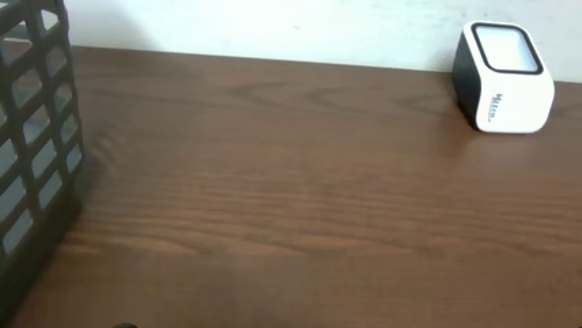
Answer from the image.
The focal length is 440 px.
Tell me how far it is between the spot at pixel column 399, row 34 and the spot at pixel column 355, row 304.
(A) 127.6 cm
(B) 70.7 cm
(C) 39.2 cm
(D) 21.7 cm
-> C
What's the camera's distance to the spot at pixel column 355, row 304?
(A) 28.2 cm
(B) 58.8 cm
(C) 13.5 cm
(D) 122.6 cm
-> A
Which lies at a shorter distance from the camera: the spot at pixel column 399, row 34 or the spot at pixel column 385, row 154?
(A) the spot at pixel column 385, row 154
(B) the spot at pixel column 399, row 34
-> A
